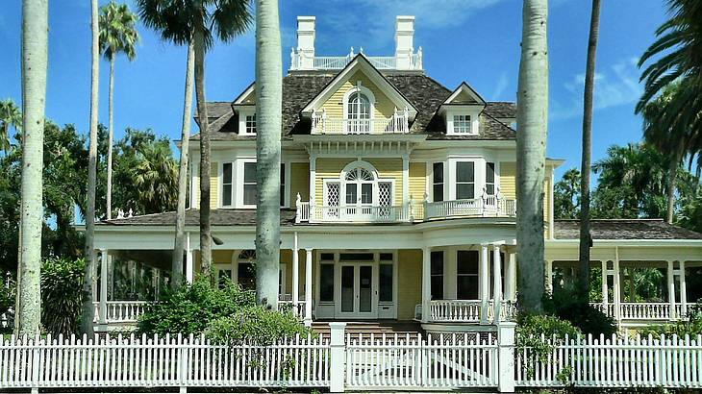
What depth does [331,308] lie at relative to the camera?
1145 inches

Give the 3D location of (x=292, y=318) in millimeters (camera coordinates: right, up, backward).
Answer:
(-1238, -2589, -16172)

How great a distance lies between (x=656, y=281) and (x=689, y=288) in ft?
26.1

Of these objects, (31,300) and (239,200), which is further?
(239,200)

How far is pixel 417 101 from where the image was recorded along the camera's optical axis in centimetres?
3150

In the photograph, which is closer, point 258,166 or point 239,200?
point 258,166

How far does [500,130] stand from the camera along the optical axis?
96.4ft

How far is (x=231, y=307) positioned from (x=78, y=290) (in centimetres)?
916

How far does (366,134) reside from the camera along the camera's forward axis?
2833cm

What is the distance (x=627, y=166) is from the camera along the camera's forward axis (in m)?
52.1

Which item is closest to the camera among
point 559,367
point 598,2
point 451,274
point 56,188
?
point 559,367

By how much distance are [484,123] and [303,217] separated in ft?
26.7

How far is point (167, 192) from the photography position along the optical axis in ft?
145

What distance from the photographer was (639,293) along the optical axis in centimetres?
5253

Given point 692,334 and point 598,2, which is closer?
point 692,334

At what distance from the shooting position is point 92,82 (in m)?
26.7

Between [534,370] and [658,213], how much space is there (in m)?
38.5

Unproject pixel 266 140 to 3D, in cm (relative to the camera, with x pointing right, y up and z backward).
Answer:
(-187, 125, -1684)

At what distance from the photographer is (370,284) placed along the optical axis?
29.2 metres

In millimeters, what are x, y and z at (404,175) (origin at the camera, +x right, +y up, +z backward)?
(2027, 822, -28859)

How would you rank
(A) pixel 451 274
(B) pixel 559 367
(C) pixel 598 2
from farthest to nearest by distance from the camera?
(A) pixel 451 274 → (C) pixel 598 2 → (B) pixel 559 367

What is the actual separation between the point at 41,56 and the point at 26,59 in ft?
1.03

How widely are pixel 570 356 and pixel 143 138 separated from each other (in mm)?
44552
